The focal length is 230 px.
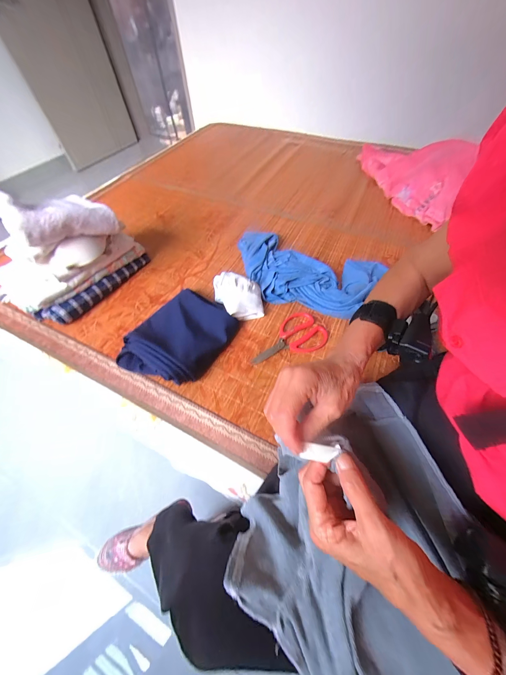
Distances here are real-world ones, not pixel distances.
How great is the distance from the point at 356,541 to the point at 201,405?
331 mm

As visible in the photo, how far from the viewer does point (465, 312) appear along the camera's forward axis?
0.205m

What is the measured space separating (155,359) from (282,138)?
1.401 m

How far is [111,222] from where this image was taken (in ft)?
1.707

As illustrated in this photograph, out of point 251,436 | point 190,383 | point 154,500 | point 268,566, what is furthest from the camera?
point 154,500

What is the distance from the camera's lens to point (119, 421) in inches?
40.91

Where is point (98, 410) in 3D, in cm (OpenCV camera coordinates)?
(-71.6, 33.7, 107.3)

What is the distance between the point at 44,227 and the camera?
1.447 feet

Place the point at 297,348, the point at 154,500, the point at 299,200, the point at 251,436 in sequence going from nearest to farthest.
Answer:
the point at 251,436 < the point at 297,348 < the point at 299,200 < the point at 154,500

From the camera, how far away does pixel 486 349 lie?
7.67 inches

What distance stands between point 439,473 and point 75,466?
1.272 metres

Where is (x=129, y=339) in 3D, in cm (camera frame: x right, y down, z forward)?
(-23.6, 0.5, 44.4)

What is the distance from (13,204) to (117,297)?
0.246 metres

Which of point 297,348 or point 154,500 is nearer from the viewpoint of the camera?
point 297,348

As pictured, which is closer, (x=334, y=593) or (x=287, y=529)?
(x=334, y=593)

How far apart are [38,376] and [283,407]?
4.004 ft

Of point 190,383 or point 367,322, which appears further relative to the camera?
point 190,383

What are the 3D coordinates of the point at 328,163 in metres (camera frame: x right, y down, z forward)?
(0.330, -0.762, 1.014)

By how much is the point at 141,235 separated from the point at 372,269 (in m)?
0.757

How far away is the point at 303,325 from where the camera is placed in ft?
1.835

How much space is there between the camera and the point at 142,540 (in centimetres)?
51.1

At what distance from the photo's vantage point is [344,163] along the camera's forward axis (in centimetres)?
101.3

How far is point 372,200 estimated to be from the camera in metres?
0.872
